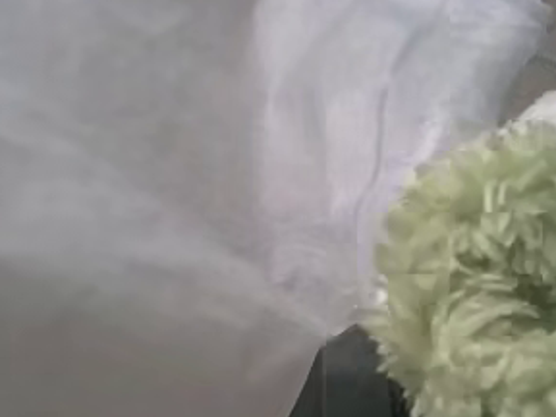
Tell me the distance from the camera to the spot at pixel (462,182).
Answer: 6.7 centimetres
Distance from camera to the spot at pixel (284,201) minus distance to the spot at pixel (379,336): what is it?
Answer: 7.2 centimetres
Along the viewing direction, how far away is the spot at pixel (493,178)?
Answer: 6.6 centimetres
how far away is the spot at pixel (396,325) from the camera in this shot
Answer: 6.4 centimetres
The spot at pixel (493,302): more than 8.7 centimetres from the lens or not? Answer yes or no.
Answer: No
What distance is the spot at pixel (417,375) from the camera at?
Answer: 6.2 centimetres
I need the actual distance from the spot at pixel (493,302) to the spot at pixel (493,178), not the on-screen one.
Answer: 1.1 centimetres
